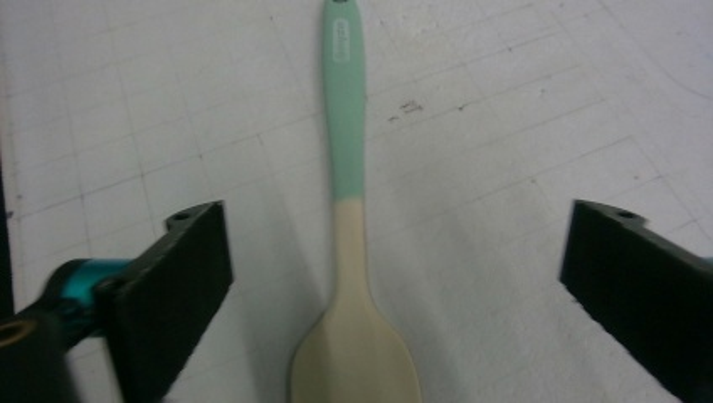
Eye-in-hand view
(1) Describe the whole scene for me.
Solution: A utensil with a green handle and a cream-coloured head lies on a white surface marked with thin grid lines. Two dark gripper jaws reach in from the left and right, one on either side of it. There is a bit of shiny teal near the left jaw.
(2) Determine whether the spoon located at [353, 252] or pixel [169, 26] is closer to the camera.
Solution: spoon located at [353, 252]
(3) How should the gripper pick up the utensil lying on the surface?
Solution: Close the jaws gently around its narrow handle and lift it straight up.
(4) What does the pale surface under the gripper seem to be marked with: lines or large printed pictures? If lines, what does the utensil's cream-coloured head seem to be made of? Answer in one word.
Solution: Silicone
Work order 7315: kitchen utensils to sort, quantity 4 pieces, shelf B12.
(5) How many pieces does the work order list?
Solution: 4 pieces
